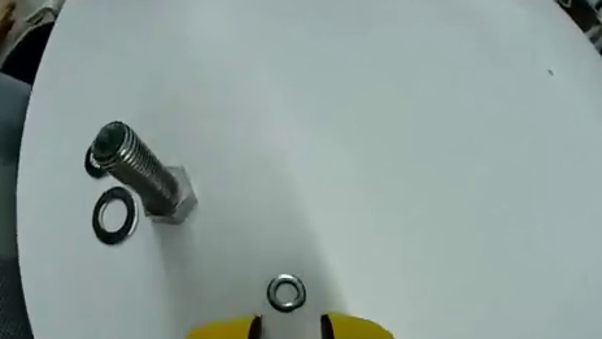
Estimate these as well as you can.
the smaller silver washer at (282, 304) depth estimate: 13.0 cm.
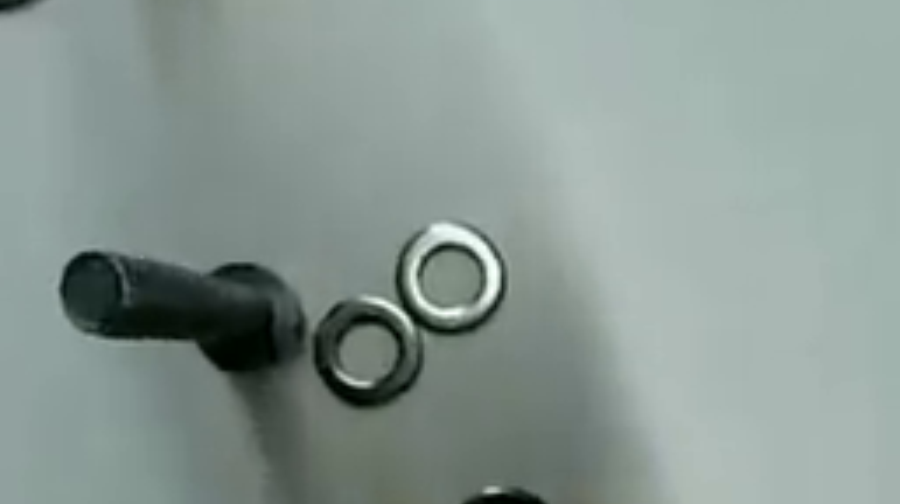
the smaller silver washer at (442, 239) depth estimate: 13.2 cm.
